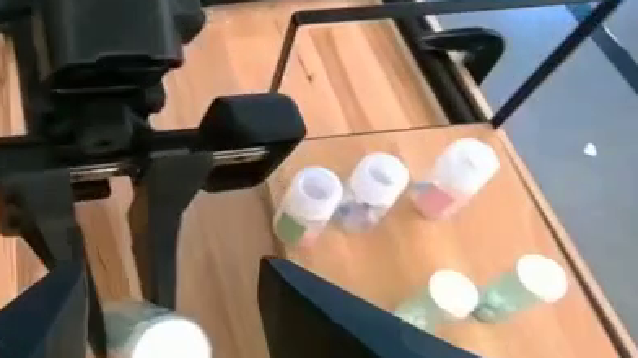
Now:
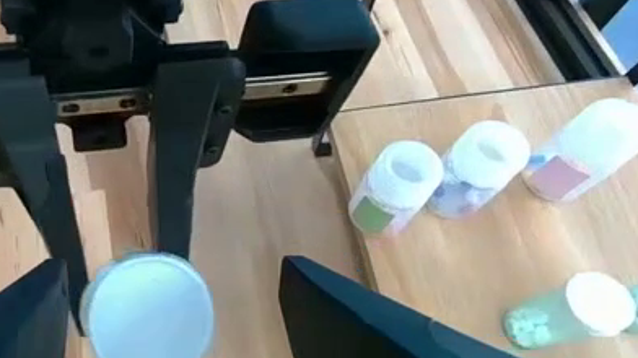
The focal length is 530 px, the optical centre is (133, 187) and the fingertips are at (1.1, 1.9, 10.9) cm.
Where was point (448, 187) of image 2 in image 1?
[352, 207]
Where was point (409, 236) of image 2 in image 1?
[320, 245]
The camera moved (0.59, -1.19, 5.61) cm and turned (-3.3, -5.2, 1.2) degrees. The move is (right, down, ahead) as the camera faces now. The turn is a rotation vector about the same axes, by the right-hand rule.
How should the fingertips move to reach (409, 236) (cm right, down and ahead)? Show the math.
In image 1: (320, 245)
Lens distortion: small
Without the rotation = (320, 245) rotated by (3.3, 5.2, -1.2) degrees = (376, 211)
Shift in x = 376 − 409 = -33 px
Pixels from centre = 376 − 133 = 243 px
Depth = (focal length × move right − pixels from centre × move ahead) ÷ shift = (530 × 0.59 − 243 × 5.61) ÷ (-33) = (312.7 − 1363.23) ÷ (-33) = -1050.53 ÷ (-33) = 31.8 cm
Right of the camera ≈ 16.7 cm
Down from the camera ≈ 3.0 cm
Offset = (right, down, depth) − fingertips = (16.7, 3.0, 31.8) − (1.1, 1.9, 10.9) = (15.6, 1.1, 20.9) cm
Between the fingers? no
